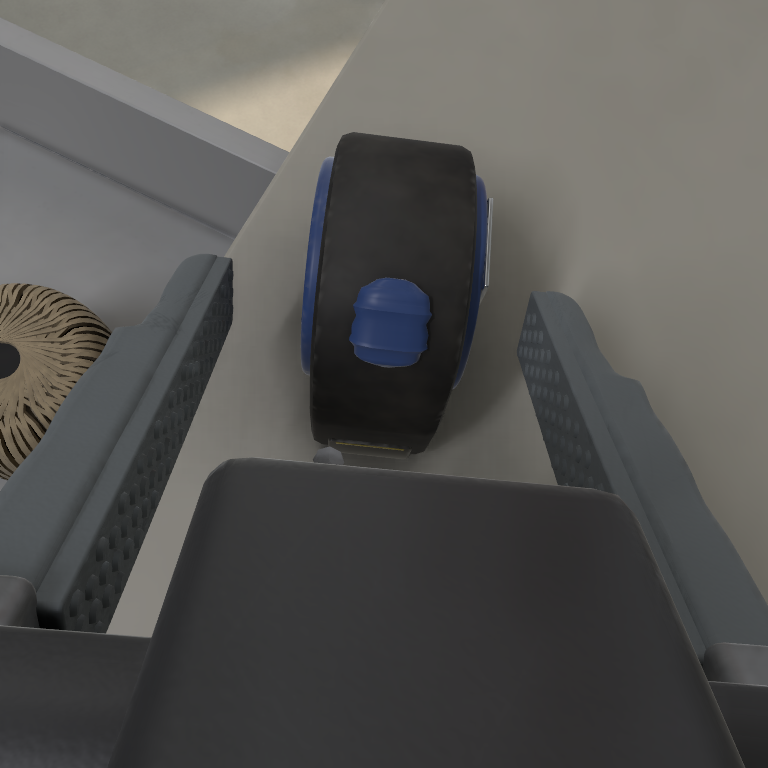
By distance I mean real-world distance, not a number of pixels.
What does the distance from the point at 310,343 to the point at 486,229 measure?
46 mm

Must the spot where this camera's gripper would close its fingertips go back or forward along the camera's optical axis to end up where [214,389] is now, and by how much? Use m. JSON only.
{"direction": "forward", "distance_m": 0.033}

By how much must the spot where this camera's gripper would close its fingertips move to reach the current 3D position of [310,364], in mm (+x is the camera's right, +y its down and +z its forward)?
(-15, 14, -13)

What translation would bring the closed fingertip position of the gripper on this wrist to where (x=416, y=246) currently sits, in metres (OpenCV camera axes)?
(0.008, -0.010, -0.023)

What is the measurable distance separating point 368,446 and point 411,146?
75 mm

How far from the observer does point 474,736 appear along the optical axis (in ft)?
0.113

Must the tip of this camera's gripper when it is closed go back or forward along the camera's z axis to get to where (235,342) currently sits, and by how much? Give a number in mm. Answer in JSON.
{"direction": "forward", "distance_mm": 38}

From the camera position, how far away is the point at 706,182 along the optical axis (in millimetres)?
236

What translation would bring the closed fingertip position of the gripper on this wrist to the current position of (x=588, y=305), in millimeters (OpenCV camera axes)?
(64, -6, 51)

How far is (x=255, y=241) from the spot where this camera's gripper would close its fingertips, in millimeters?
66

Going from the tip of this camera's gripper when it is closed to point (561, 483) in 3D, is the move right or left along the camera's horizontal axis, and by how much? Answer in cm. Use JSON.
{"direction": "right", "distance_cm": 3.3}

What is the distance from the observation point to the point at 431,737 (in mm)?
34

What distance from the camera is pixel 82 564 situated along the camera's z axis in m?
0.082

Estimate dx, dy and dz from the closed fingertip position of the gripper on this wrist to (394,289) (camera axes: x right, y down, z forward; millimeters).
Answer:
(3, 0, -27)

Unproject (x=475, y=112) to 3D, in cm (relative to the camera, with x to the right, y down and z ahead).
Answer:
(3.0, -9.0, 23.7)

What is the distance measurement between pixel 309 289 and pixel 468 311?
0.111 ft

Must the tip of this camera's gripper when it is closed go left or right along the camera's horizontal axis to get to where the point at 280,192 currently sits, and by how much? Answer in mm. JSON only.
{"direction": "left", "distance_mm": 31}

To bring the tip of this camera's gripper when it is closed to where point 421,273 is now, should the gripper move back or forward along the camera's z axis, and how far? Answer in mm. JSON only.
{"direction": "back", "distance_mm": 24}

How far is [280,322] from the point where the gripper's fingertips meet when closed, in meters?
0.050

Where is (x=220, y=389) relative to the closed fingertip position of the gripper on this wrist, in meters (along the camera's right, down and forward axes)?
(-0.045, 0.020, 0.033)
